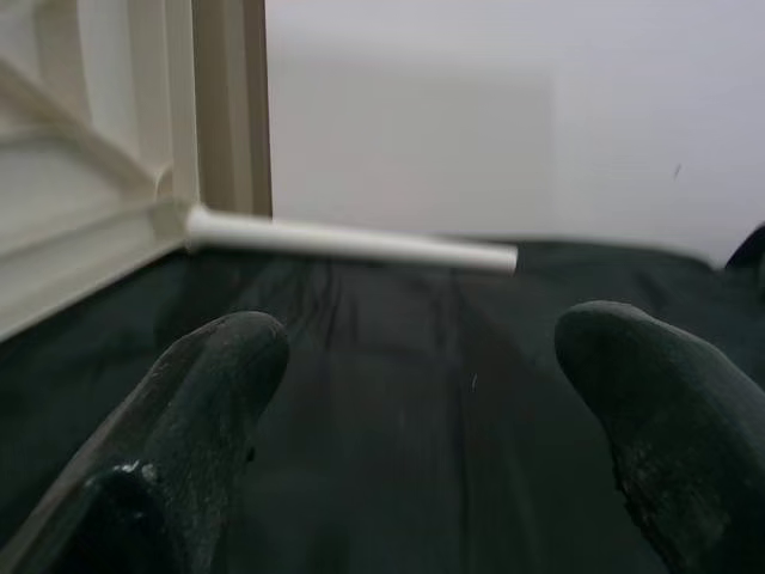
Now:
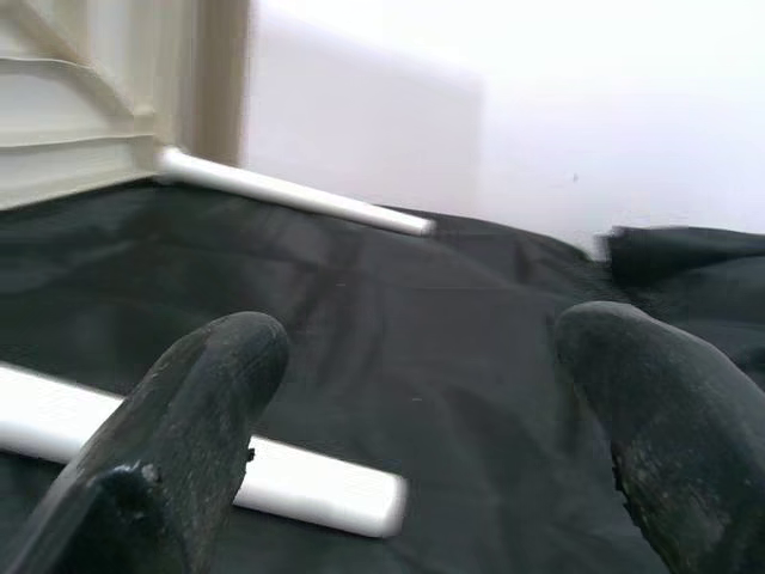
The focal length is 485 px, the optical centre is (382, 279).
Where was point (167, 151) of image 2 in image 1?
[192, 212]
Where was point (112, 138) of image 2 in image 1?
[128, 211]
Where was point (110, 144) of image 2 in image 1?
[128, 218]
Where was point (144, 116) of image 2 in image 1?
[162, 177]
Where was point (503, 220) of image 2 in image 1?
[592, 235]
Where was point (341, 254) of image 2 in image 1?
[443, 321]
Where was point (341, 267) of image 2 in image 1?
[455, 345]
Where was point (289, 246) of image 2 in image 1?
[376, 322]
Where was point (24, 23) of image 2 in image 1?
[2, 86]
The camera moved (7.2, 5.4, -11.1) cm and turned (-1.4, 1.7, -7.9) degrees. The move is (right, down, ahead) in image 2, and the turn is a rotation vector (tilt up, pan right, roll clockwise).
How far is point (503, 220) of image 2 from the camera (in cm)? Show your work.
Match in image 1: (592, 235)
Lens distortion: small
With the camera's turn undone = (592, 235) rotated by (1.4, -1.7, 7.9) degrees = (580, 252)
Parallax in x = 580 - 503 = 77 px
Pixels from centre = 580 - 382 = 198 px
Depth = (focal length * move right - pixels from centre * move ahead) / parallax = (485 * 7.2 - 198 * (-11.1)) / 77 = (3492 - (-2197.8)) / 77 = 5689.8 / 77 = 73.9 cm
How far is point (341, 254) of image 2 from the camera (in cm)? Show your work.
Match in image 1: (443, 321)
Lens distortion: small
With the camera's turn undone = (443, 321) rotated by (1.4, -1.7, 7.9) degrees = (423, 316)
Parallax in x = 423 - 341 = 82 px
Pixels from centre = 423 - 382 = 41 px
Depth = (focal length * move right - pixels from centre * move ahead) / parallax = (485 * 7.2 - 41 * (-11.1)) / 82 = (3492 - (-455.1)) / 82 = 3947.1 / 82 = 48.1 cm
